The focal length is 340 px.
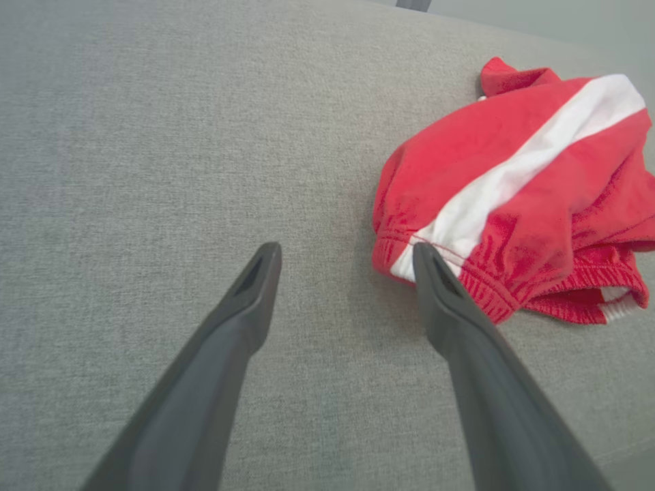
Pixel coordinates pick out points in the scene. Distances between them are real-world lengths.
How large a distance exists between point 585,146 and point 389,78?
0.16 metres

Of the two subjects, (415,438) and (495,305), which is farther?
(415,438)

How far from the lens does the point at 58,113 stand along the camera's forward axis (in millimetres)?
198

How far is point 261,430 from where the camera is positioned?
15.3cm

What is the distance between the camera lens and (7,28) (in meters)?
0.23

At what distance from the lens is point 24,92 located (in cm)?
20.3

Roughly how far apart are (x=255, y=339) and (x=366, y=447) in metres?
0.11

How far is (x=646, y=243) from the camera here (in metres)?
0.20

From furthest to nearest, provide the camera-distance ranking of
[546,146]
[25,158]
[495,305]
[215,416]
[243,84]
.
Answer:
[243,84] → [25,158] → [546,146] → [495,305] → [215,416]

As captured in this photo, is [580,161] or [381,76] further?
[381,76]

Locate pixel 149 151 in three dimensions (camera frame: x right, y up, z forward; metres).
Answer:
(-0.106, 0.057, 0.197)

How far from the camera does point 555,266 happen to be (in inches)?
5.03

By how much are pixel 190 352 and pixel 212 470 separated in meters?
0.02

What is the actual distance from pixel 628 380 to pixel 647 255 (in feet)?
0.35

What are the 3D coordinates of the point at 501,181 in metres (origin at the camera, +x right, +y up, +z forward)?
(0.072, 0.027, 0.136)

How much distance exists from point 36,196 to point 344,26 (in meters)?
0.29

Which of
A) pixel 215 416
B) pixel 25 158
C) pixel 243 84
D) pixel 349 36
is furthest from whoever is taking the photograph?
pixel 349 36

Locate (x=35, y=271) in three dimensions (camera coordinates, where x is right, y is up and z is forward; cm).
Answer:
(-13.9, -1.2, 15.5)

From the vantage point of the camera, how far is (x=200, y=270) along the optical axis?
172 millimetres

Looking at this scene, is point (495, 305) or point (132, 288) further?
point (132, 288)

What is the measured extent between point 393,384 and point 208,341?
128mm

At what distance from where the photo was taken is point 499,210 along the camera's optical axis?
0.13 m

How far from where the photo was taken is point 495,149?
0.510 ft
